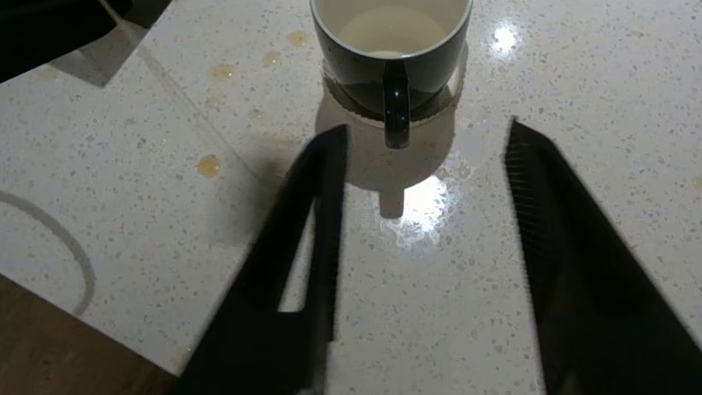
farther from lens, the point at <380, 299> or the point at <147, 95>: the point at <147, 95>
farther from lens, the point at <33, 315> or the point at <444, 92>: the point at <33, 315>
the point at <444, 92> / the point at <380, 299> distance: 5 inches
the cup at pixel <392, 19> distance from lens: 14 inches
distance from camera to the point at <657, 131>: 14 inches
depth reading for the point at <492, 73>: 15 inches
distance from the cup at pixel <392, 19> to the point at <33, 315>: 44 inches
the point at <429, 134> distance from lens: 14 inches
